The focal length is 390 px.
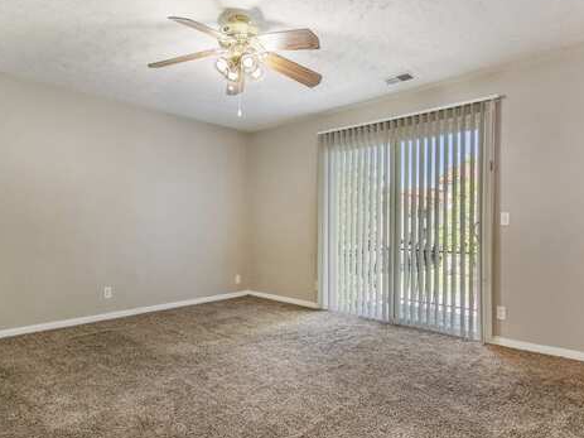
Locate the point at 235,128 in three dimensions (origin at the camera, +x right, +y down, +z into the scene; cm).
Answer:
(-87, -138, 597)

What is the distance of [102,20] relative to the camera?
286 cm

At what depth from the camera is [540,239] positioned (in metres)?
3.51

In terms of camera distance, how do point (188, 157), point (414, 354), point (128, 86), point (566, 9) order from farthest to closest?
point (188, 157), point (128, 86), point (414, 354), point (566, 9)

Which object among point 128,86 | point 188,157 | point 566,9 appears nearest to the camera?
point 566,9

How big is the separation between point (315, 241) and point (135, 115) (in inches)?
111

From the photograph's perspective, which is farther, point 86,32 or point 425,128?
point 425,128

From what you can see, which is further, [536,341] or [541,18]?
[536,341]

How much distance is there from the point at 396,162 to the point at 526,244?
1.55 metres

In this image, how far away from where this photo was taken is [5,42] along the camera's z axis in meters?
3.20

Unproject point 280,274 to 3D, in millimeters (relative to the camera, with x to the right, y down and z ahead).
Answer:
(-172, 819, 5766)

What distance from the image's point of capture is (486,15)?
282 cm

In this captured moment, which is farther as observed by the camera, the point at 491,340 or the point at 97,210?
the point at 97,210

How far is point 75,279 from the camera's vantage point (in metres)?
4.32

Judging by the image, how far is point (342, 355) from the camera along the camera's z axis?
340cm

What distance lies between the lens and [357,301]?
481 cm

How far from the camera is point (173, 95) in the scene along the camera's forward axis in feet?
14.7

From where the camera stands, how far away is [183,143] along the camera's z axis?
17.6 feet

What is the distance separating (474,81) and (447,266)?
1859mm

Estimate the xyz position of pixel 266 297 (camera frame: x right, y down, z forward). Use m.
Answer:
(-0.38, 1.18, 5.89)

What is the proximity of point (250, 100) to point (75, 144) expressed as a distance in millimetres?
2033

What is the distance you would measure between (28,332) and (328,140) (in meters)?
4.04

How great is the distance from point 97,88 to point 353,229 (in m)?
3.34
